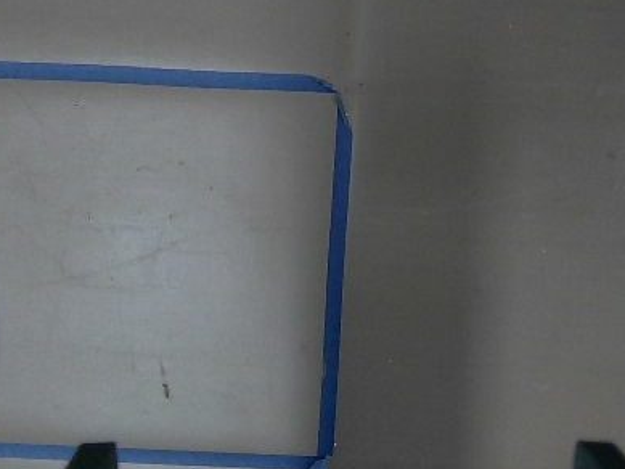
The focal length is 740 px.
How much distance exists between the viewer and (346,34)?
427 millimetres

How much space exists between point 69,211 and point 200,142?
9.0cm

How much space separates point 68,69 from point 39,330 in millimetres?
161

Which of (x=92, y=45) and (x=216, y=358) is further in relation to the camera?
(x=216, y=358)

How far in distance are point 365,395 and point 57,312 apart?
0.20 meters

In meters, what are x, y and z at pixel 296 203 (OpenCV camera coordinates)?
(-0.010, -0.019, 0.447)

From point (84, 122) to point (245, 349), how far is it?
0.553 feet

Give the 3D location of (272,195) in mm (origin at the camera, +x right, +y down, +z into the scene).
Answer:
(-24, -24, 446)

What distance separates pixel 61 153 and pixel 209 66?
0.10m

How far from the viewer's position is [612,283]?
46.1 cm

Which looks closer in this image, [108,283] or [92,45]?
[92,45]

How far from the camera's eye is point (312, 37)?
0.43 m

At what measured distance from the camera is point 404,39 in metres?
0.43

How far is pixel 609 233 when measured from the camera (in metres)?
0.46

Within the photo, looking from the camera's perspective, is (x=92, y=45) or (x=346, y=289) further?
(x=346, y=289)

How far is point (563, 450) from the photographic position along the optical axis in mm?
484

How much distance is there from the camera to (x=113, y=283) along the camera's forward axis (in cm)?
45.6

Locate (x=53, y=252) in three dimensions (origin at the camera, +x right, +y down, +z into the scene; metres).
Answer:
(-0.158, 0.011, 0.452)

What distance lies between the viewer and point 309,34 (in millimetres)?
426

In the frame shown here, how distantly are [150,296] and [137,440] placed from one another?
0.313 ft

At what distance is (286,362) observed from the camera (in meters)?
0.47
